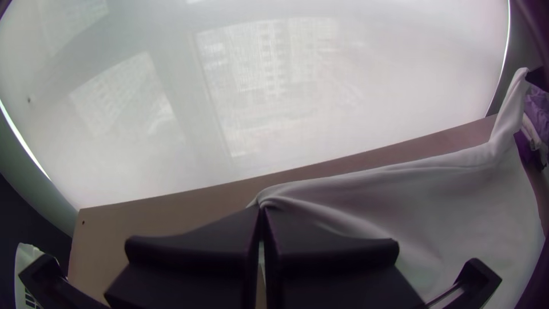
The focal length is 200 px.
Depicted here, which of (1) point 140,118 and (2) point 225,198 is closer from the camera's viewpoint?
(2) point 225,198

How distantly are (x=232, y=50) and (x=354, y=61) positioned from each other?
250mm

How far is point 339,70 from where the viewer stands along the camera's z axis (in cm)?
35.5

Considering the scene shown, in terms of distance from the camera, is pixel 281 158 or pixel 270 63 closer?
pixel 270 63

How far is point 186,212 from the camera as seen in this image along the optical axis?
7.68 inches

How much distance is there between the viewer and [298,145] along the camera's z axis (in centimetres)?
45.3

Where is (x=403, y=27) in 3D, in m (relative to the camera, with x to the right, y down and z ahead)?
(0.339, -0.310, 0.295)

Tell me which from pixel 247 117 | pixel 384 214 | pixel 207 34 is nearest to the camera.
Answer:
pixel 384 214

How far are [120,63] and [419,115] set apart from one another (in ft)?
2.48

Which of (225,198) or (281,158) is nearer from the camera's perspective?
(225,198)

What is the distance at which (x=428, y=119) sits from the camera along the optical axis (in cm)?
45.5

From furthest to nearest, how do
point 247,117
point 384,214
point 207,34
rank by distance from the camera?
1. point 247,117
2. point 207,34
3. point 384,214

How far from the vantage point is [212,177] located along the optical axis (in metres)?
0.46

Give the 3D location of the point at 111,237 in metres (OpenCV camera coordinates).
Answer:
(-0.185, 0.098, 0.178)

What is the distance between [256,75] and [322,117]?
0.17 metres

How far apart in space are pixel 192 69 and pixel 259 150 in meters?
0.23

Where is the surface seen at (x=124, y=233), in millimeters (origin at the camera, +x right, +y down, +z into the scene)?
(-161, 89, 181)

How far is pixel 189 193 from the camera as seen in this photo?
21.1cm

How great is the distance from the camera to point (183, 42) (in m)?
0.27

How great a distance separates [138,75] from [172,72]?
0.07 m

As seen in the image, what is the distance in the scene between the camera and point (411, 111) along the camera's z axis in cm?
43.1

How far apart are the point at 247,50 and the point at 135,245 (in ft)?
1.13

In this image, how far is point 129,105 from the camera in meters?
0.31
